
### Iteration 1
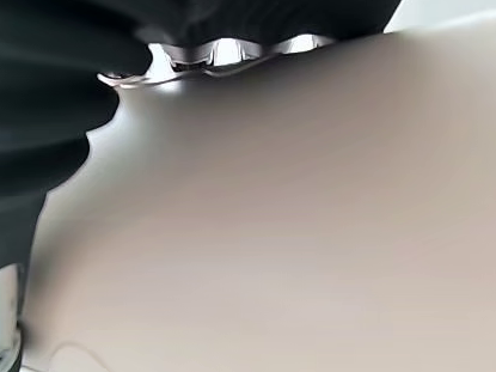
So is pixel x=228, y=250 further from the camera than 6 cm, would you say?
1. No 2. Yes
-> 2

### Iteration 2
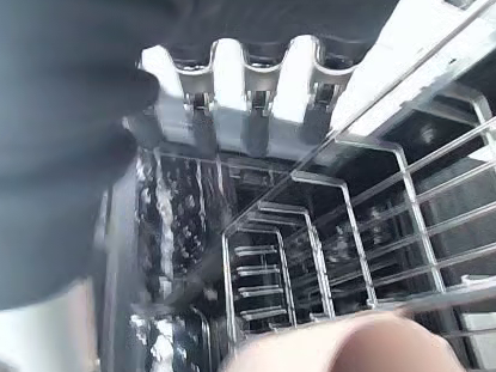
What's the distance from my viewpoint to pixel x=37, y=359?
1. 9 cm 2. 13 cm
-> 2

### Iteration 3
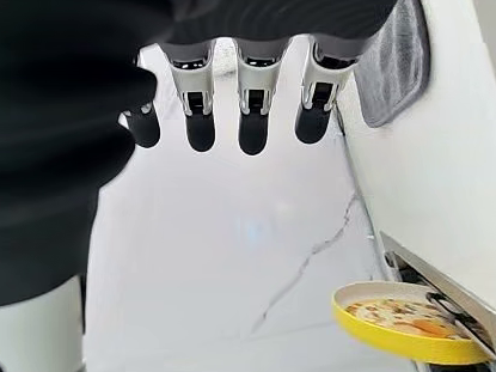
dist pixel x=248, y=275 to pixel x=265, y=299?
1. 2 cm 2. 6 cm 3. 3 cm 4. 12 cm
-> 2
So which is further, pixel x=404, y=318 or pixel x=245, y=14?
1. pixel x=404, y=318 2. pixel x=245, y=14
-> 1

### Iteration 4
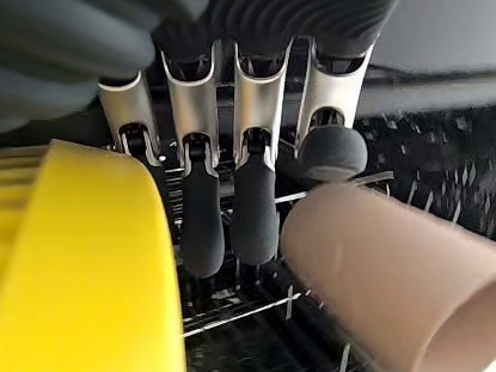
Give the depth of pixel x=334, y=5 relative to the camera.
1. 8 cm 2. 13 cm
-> 1
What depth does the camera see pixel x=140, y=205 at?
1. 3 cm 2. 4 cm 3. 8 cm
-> 3
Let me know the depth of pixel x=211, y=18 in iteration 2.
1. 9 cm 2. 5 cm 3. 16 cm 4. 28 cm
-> 1
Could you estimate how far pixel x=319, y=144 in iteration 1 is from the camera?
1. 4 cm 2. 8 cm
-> 2

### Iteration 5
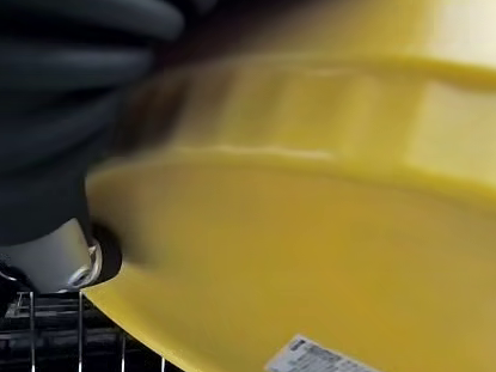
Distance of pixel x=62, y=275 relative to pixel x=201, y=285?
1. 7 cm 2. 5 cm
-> 2
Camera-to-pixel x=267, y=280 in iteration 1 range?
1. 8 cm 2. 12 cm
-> 1
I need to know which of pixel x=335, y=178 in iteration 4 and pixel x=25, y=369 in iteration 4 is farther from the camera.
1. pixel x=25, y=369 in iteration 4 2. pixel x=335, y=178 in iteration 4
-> 2
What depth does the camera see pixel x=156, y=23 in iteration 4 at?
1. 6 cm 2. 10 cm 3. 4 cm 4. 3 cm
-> 1
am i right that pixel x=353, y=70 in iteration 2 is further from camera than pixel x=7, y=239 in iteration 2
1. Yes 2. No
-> 1
